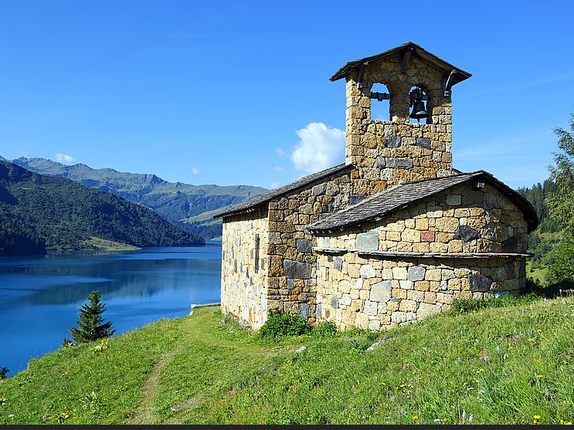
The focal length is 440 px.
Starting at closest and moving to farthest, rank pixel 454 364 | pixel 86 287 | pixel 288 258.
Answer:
pixel 454 364, pixel 288 258, pixel 86 287

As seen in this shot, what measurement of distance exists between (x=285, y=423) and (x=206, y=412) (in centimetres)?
235

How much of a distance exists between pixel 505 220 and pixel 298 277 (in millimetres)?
5851

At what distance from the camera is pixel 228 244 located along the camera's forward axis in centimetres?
1932

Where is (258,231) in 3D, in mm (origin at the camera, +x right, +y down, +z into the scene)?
(-944, 538, 14494)

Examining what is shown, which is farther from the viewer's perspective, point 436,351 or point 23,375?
point 23,375

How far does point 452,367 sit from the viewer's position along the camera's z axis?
231 inches

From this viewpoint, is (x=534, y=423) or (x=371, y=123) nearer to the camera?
(x=534, y=423)

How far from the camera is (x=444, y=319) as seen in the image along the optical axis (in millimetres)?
9021

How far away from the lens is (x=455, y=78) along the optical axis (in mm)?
14526

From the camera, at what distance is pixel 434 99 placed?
1459cm

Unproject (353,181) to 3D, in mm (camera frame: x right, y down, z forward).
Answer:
(2067, -1030, 13894)

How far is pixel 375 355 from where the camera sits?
25.3 feet

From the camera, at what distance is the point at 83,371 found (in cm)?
1310

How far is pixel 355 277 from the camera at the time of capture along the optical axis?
11.6 m

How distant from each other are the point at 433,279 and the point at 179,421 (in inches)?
257

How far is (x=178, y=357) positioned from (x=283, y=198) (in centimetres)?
565

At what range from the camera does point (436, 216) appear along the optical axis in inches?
430

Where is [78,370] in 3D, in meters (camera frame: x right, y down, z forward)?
(-6.44, 4.79, 13.36)

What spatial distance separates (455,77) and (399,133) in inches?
103
